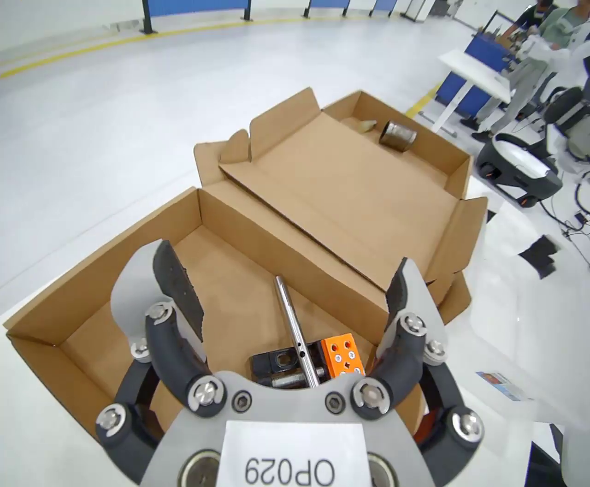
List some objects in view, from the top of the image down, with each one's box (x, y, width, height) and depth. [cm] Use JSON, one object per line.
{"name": "blue partition panel", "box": [436, 35, 73, 81], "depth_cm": 210.4}
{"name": "white table", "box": [419, 49, 92, 88], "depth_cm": 158.4}
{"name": "brown cardboard box", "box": [218, 89, 269, 215], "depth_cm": 33.9}
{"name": "metal cylinder", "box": [379, 121, 38, 31], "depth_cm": 51.3}
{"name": "brown cardboard box", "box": [5, 129, 464, 306], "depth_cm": 30.2}
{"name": "metal cylinder", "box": [274, 276, 45, 111], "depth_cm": 21.5}
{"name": "orange metal block", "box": [321, 333, 44, 45], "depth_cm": 21.5}
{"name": "metal cylinder", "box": [271, 367, 54, 22], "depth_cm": 21.1}

